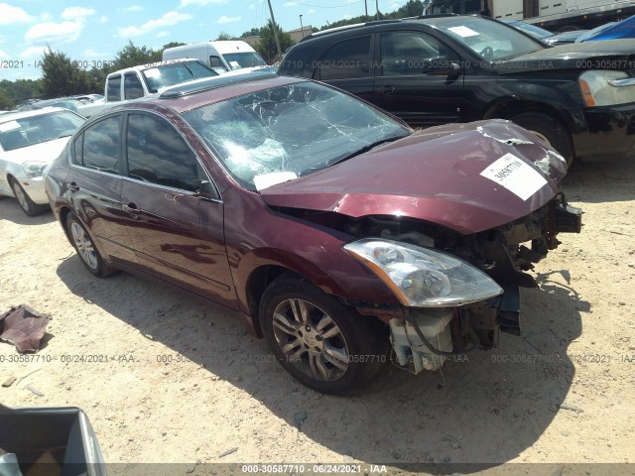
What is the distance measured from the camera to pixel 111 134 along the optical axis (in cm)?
388

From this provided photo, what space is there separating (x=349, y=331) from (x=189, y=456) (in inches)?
43.4

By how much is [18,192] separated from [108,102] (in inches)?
165

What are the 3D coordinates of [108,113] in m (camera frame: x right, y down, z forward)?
(-1.74, -1.04, 3.98)

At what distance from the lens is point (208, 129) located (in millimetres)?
3076

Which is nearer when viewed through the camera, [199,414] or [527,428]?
[527,428]

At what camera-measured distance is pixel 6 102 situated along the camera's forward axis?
39.8 m

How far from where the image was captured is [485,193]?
2.35 metres

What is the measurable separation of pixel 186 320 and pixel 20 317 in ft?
5.26

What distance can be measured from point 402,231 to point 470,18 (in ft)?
15.3

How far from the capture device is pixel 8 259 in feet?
19.5

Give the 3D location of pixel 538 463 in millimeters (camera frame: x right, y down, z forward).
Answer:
(985, 1007, 2125)

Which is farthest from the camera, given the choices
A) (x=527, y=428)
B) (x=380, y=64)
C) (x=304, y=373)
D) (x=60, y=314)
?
(x=380, y=64)

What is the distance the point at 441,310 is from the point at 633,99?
382cm

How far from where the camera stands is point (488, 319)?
2.24m

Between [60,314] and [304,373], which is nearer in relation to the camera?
[304,373]

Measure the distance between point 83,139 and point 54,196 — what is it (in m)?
0.82

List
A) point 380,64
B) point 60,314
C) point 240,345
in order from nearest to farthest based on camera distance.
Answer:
point 240,345, point 60,314, point 380,64

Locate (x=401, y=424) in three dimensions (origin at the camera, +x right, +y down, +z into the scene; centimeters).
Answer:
(43, 97, 246)

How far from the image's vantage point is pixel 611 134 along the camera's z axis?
4543 millimetres

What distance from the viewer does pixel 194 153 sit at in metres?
2.98

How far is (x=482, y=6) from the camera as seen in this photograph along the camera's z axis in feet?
70.9

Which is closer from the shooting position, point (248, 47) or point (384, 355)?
point (384, 355)
